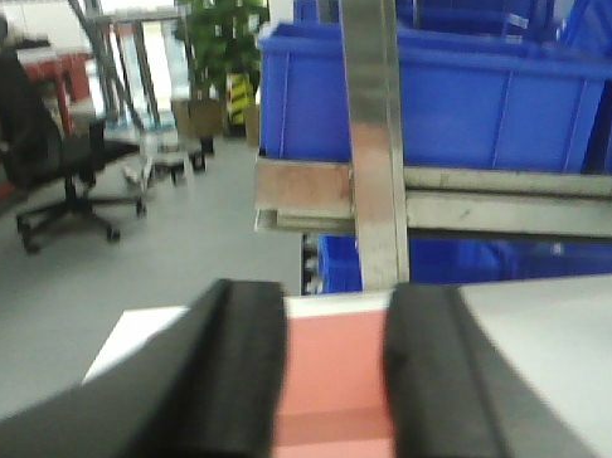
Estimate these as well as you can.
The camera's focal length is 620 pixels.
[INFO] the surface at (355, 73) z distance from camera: 72.2 centimetres
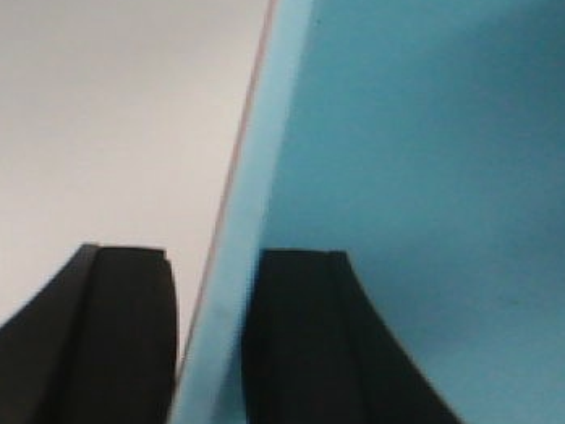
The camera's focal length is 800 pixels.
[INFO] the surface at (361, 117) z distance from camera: 17.9 centimetres
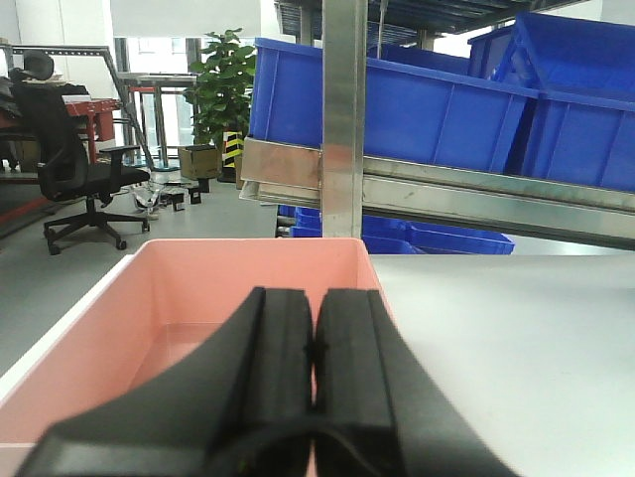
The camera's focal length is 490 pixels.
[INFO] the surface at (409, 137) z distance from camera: 81.7 centimetres
